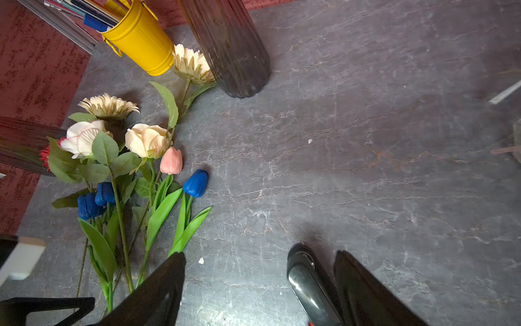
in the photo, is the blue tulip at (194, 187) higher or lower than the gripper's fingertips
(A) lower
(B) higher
(B) higher
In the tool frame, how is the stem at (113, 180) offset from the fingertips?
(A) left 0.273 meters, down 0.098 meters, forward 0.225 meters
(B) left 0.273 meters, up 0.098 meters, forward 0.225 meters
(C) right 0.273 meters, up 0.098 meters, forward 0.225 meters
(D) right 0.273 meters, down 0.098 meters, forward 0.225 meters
(A) left 0.273 meters, down 0.098 meters, forward 0.225 meters
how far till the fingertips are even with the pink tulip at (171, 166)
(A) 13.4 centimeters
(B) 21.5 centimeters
(B) 21.5 centimeters
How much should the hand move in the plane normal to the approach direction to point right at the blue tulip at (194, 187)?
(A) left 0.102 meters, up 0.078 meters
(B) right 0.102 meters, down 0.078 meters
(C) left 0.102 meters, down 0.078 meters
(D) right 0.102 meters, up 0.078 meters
(C) left 0.102 meters, down 0.078 meters
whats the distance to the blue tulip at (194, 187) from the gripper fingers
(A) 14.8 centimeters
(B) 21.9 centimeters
(B) 21.9 centimeters
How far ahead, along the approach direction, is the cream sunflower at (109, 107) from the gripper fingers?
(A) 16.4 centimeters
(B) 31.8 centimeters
(B) 31.8 centimeters
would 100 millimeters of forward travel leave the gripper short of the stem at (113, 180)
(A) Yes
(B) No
(A) Yes
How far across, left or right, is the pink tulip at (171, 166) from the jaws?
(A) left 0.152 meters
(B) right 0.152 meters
(A) left 0.152 meters
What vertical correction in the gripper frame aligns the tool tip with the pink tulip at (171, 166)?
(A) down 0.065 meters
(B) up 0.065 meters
(A) down 0.065 meters
